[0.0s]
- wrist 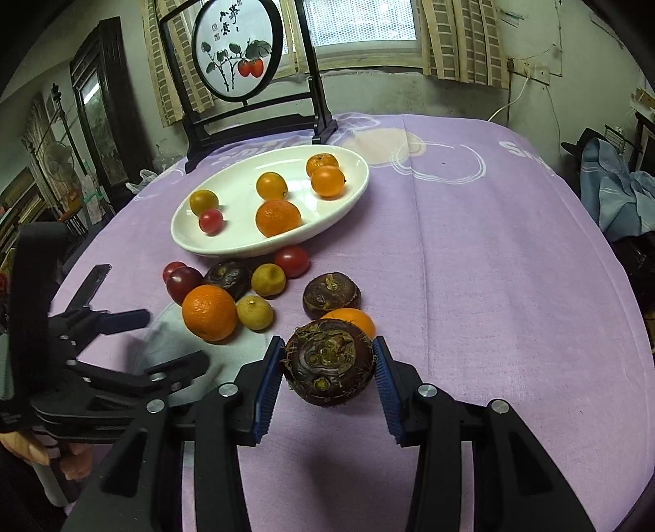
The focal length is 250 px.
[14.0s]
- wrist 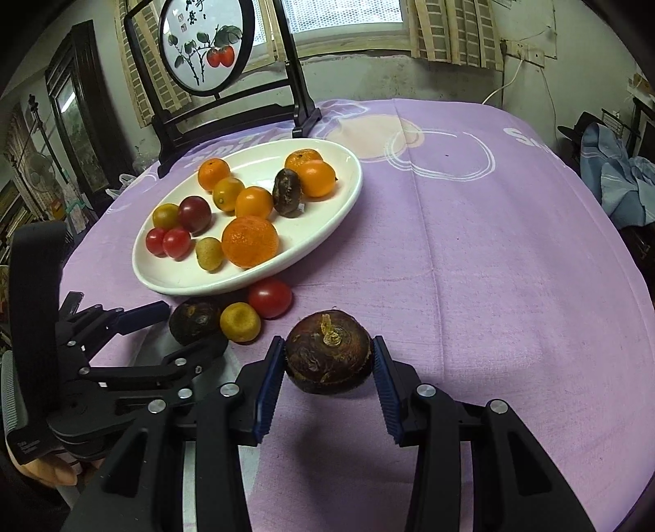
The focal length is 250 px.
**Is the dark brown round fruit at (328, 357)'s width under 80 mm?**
Yes.

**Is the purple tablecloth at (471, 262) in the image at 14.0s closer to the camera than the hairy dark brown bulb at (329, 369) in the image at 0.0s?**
No.

